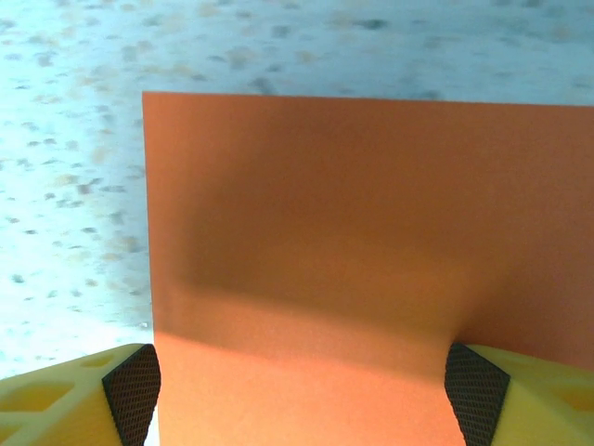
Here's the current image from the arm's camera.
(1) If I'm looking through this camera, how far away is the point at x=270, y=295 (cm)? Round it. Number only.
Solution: 10
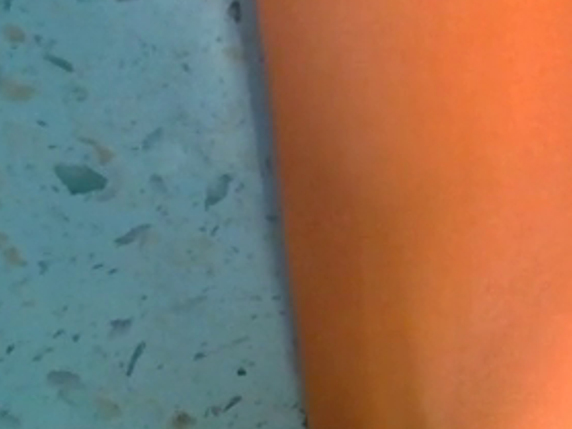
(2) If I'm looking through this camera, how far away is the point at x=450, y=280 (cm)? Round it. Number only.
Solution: 9
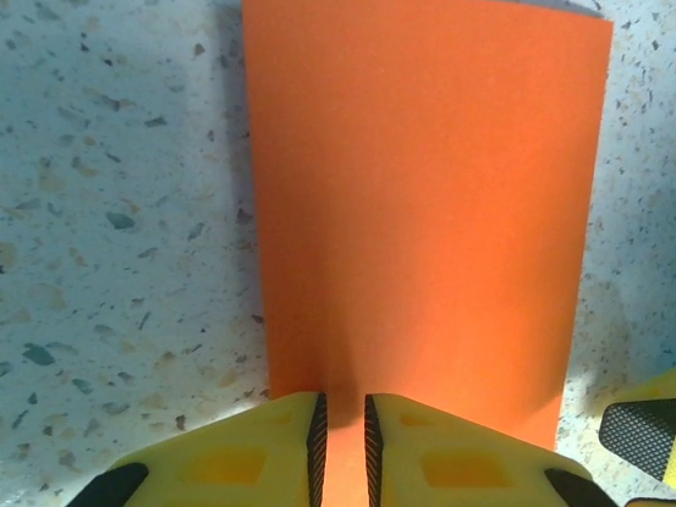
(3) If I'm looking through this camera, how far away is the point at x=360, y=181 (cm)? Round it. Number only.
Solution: 9
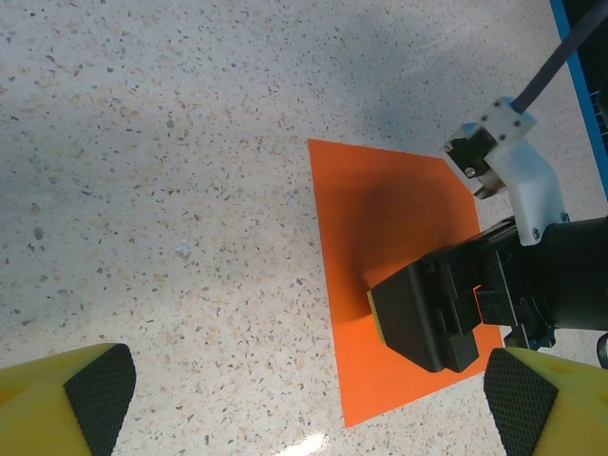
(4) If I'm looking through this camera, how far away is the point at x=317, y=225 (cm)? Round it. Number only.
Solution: 25
